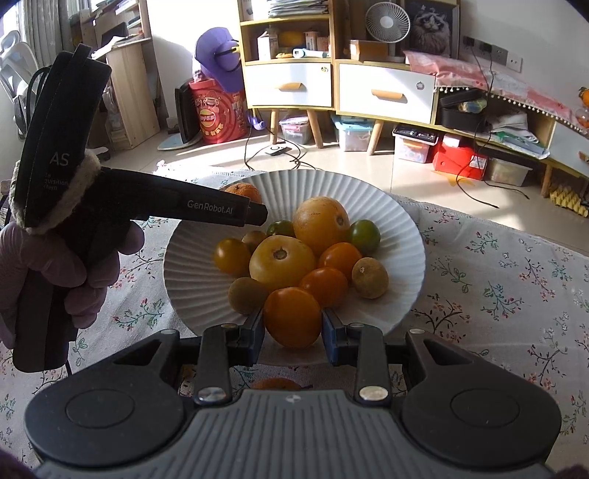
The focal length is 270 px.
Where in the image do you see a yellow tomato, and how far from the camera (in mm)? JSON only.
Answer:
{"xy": [281, 258], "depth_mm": 196}

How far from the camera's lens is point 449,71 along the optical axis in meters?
0.688

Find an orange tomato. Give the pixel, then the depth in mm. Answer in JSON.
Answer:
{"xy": [292, 316], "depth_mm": 127}

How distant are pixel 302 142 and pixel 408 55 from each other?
0.605m

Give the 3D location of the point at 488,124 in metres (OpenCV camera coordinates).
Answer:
(0.748, -0.479, 0.761)

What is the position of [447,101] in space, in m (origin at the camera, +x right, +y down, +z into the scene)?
(0.557, -0.533, 0.761)

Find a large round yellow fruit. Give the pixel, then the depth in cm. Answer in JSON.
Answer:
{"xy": [321, 220], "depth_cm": 20.7}

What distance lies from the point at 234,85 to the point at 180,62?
0.568 meters

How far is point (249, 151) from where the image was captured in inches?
45.25

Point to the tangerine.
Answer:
(241, 192)

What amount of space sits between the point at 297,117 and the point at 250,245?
1.037m

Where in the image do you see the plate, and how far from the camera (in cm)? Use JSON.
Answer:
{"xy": [401, 235], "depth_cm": 21.4}

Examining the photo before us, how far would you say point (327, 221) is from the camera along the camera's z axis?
20.8 centimetres

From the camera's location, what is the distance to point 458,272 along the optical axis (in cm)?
22.1

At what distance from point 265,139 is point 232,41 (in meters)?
0.509

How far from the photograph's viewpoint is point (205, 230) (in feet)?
0.779

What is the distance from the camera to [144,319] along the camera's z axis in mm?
203

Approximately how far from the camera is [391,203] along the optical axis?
23.7 centimetres

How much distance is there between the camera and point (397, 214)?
0.228m

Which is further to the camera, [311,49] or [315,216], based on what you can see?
[311,49]

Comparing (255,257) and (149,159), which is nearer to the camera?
(255,257)

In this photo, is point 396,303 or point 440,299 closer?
point 396,303
